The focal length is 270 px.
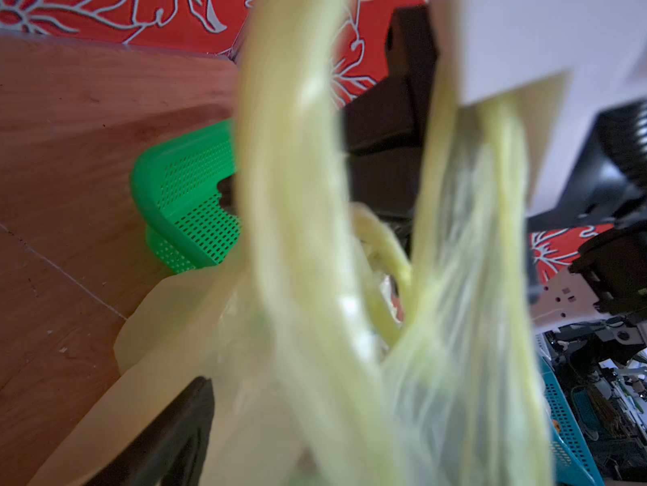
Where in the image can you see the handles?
(297, 189)

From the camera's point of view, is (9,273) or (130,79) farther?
(130,79)

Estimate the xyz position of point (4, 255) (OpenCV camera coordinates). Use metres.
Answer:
(-0.274, 0.010, 0.229)

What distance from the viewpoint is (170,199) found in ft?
1.093

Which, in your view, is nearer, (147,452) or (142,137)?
(147,452)

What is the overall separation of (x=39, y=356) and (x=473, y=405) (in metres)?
0.307

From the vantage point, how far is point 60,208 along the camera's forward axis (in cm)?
27.3

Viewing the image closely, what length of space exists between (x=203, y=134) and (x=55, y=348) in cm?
24.3

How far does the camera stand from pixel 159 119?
16.45 inches

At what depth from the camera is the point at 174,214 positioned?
351 mm

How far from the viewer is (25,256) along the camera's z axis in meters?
0.238

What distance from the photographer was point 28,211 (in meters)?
0.254

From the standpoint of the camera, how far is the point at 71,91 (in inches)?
13.39

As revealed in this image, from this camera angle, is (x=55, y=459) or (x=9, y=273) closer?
(x=55, y=459)

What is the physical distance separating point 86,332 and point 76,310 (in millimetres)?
21

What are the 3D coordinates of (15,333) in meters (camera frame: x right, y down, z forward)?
(-0.245, 0.067, 0.213)

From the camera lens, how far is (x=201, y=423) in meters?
0.089

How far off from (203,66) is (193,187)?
348 millimetres
